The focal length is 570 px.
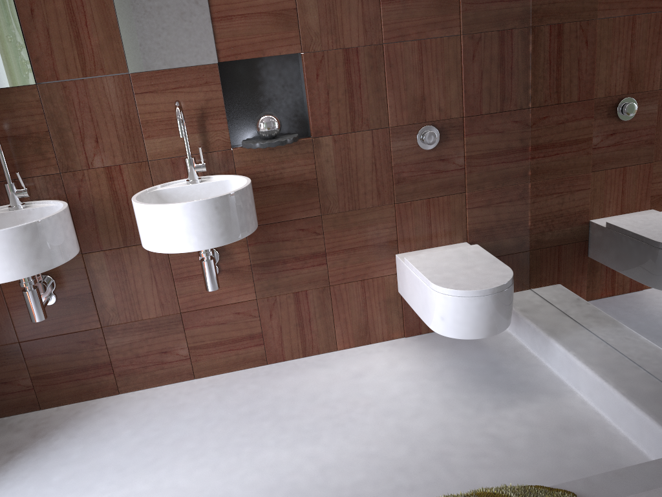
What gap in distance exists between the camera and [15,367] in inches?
90.5

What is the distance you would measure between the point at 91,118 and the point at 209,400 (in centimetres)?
117

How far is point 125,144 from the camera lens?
83.7 inches

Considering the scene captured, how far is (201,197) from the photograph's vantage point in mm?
2160

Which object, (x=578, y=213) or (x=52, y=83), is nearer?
(x=52, y=83)

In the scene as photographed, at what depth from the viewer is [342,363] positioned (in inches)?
97.2

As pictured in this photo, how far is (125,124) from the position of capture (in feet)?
6.90

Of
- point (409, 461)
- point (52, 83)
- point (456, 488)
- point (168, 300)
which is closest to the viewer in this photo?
point (456, 488)

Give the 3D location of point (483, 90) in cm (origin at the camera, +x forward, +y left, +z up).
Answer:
(233, -62, 64)

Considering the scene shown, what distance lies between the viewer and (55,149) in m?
2.08

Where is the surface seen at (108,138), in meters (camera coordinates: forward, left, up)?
(2.11, 0.82, 0.40)

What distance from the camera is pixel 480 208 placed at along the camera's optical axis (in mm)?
2485

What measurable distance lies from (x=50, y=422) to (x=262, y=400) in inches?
33.7

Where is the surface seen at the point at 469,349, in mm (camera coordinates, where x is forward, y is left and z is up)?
(2461, -592, -434)

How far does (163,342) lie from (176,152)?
2.61 feet

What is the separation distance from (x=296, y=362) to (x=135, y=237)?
86cm

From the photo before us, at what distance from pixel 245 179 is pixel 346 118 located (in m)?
0.49

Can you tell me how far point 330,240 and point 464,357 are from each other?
747 millimetres

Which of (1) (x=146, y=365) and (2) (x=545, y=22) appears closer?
(2) (x=545, y=22)

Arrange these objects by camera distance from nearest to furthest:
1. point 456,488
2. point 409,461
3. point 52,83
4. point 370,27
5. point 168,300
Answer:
point 456,488 → point 409,461 → point 52,83 → point 370,27 → point 168,300

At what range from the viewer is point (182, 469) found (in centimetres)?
193

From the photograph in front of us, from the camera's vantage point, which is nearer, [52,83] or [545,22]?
[52,83]

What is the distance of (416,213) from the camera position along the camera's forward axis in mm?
2440
